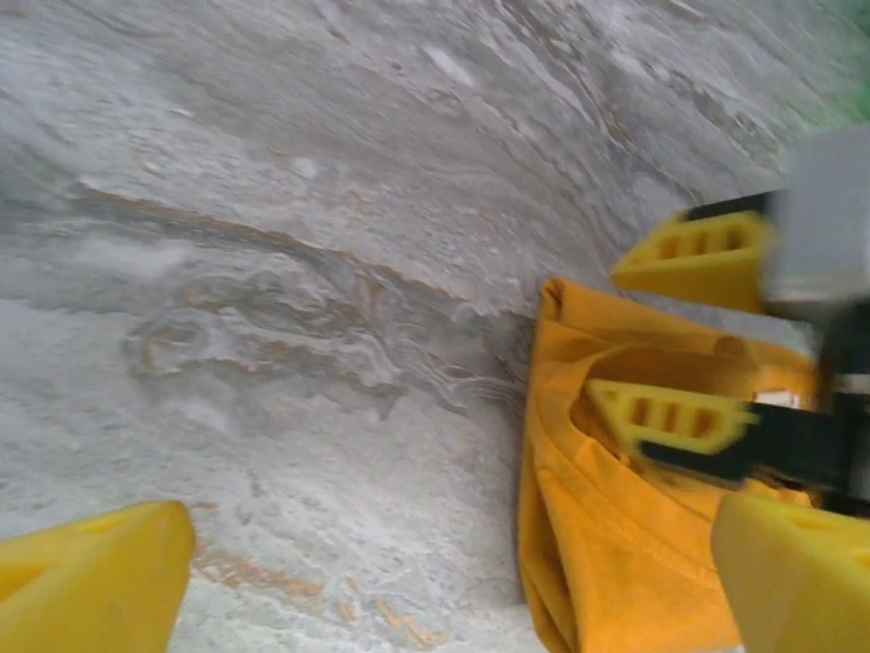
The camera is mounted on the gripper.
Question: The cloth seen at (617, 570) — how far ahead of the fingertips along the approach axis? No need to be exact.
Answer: I'd say 7 centimeters.

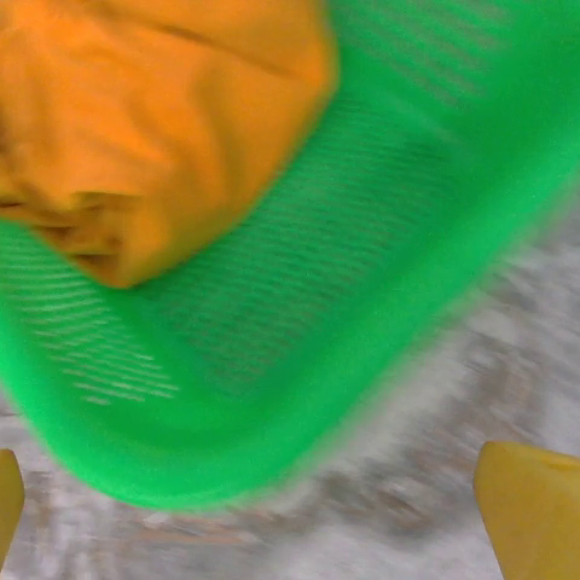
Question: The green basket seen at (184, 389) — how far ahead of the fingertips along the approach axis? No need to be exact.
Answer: I'd say 12 centimeters.

